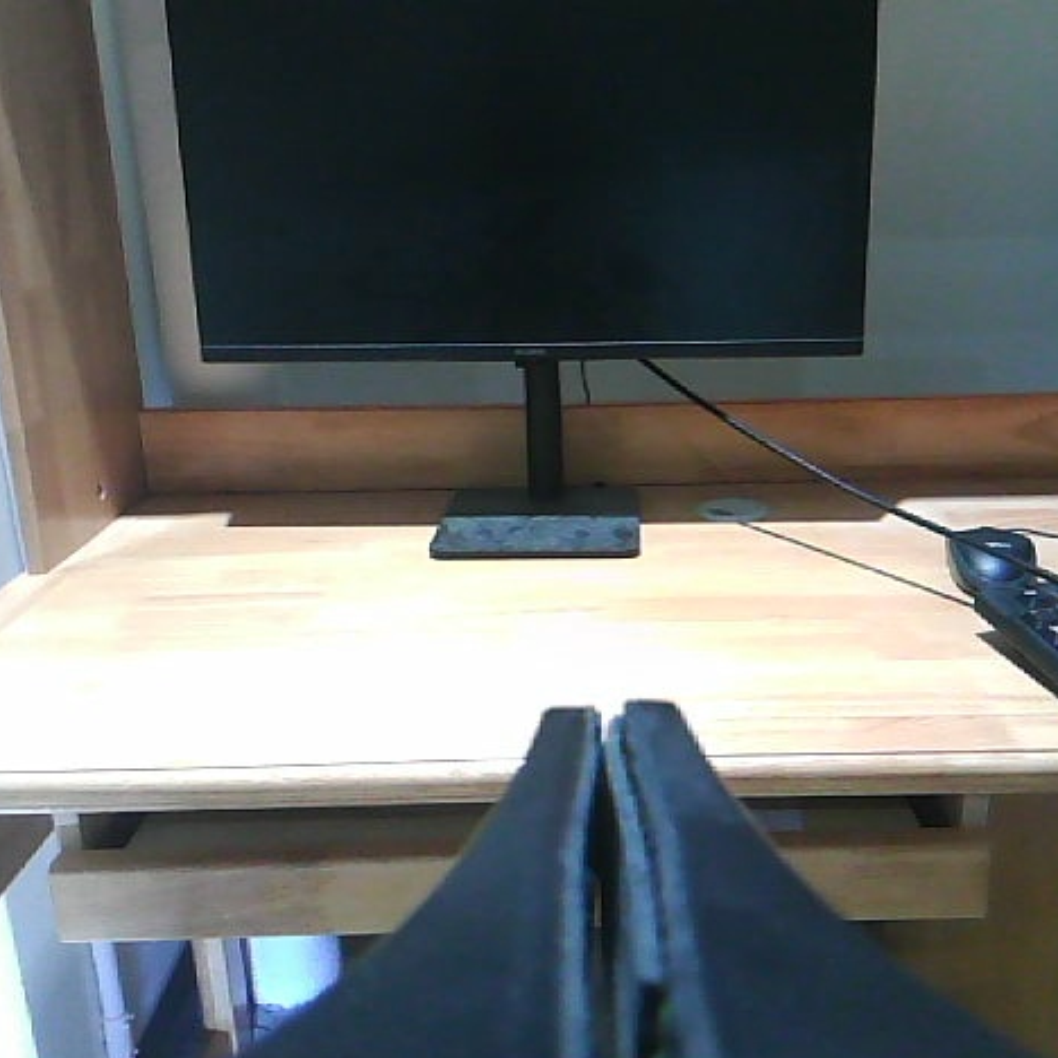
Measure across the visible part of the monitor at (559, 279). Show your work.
True span ≈ 53.0 cm
Opposite edges: (193, 279), (864, 279)
Span in pixels = 864 − 193 = 671 px
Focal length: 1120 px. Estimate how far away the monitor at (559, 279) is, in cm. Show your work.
Distance from the camera = focal length × true span ÷ span in pixels = 1120 × 53.0 ÷ 671 = 88.5 cm
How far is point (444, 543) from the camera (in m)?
0.930
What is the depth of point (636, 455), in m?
1.098
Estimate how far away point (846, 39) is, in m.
0.850
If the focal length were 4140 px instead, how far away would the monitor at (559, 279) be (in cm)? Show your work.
Distance from the camera = focal length × true span ÷ span in pixels = 4140 × 53.0 ÷ 671 = 327.0 cm
